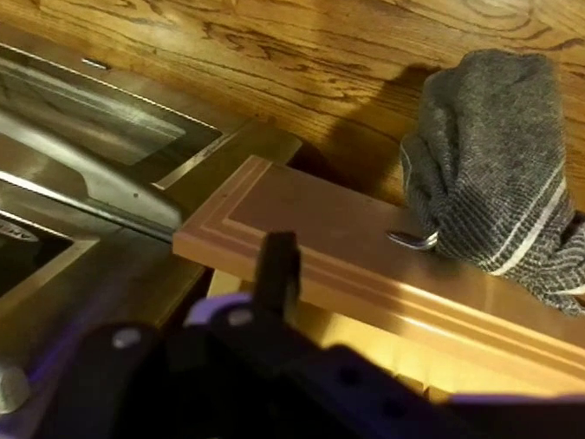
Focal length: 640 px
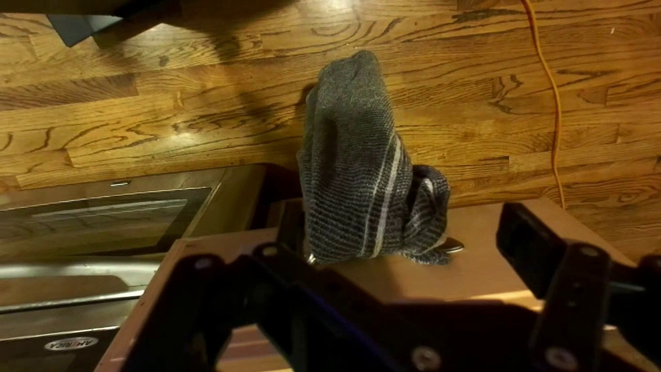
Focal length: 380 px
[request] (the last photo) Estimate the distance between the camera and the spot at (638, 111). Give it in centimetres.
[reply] Around 110.1 cm
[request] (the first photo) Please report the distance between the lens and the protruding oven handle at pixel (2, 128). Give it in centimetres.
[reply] Around 67.9 cm
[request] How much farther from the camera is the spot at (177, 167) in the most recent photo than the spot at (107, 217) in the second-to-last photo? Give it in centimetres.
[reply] 42.7 cm
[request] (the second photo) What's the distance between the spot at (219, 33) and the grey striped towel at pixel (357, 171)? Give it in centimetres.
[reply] Around 84.5 cm
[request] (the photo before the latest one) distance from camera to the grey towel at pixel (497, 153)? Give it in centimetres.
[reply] Around 41.2 cm
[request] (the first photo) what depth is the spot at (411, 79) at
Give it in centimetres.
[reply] Around 113.7 cm
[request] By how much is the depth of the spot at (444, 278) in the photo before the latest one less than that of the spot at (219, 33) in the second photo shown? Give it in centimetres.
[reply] 63.8 cm
